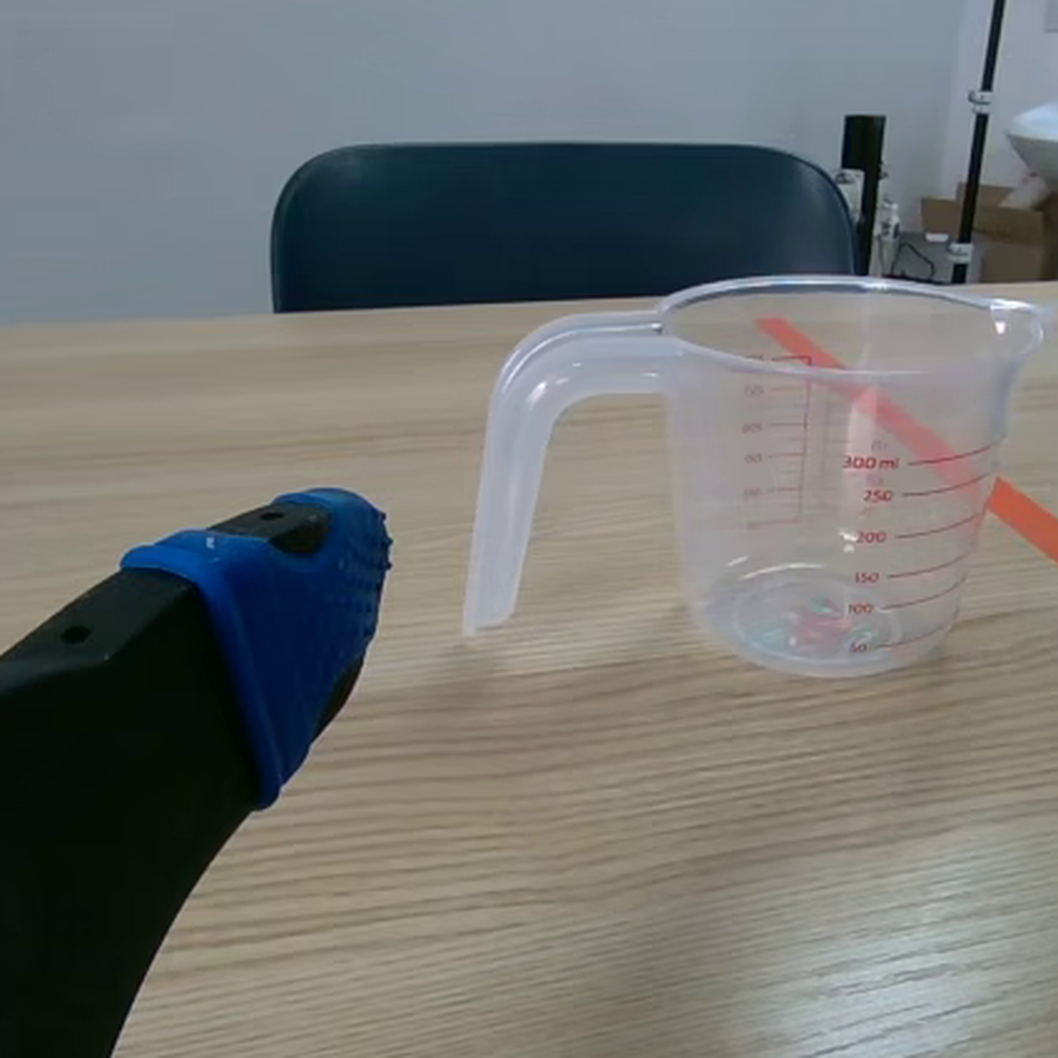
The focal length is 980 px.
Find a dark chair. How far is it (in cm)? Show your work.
Position in the image: (553, 220)
Opposite edges: (273, 231), (847, 205)
Apparent size = √((847 - 273)² + (231 - 205)²) = 575 px
Real size ≈ 43.3 cm
Distance from the camera = focal length × real size / apparent size = 980 × 43.3 / 575 = 73.8 cm
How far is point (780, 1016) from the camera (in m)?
0.167
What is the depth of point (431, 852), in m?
0.200
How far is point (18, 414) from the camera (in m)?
0.421
